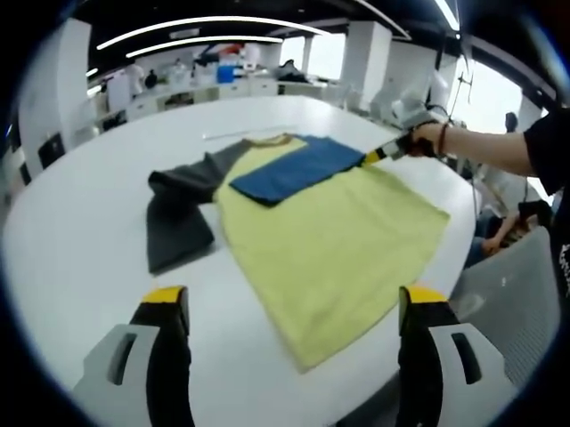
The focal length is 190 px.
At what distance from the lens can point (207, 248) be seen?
19.9cm

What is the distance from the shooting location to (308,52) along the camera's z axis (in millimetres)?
4390

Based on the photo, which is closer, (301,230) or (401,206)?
(301,230)

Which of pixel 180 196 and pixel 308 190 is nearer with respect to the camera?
pixel 180 196

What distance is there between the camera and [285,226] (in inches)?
9.34

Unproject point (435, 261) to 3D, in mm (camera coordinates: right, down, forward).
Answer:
(209, 76, 210)

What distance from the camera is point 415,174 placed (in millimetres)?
411

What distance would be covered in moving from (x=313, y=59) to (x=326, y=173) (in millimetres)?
6204

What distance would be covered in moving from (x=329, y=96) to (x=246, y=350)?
2841mm

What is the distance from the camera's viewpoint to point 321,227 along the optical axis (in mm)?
242

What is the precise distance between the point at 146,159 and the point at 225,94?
2017mm

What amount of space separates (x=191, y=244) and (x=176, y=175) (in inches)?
4.21

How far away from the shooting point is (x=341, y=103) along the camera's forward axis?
2386mm

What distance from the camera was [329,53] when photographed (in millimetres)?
4007

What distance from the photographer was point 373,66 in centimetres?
303.7

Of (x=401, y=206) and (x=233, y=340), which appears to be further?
(x=401, y=206)

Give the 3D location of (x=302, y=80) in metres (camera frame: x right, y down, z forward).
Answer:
(0.150, -1.937, 2.363)

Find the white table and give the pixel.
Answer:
(80, 231)
